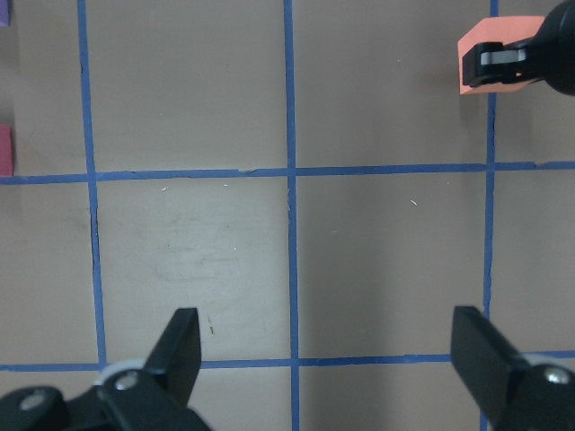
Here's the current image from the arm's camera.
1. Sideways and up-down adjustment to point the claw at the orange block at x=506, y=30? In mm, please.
162 right, then 150 up
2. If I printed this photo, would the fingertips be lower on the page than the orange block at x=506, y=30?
yes
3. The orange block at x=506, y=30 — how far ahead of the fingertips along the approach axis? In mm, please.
234
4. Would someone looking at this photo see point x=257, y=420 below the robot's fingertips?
yes
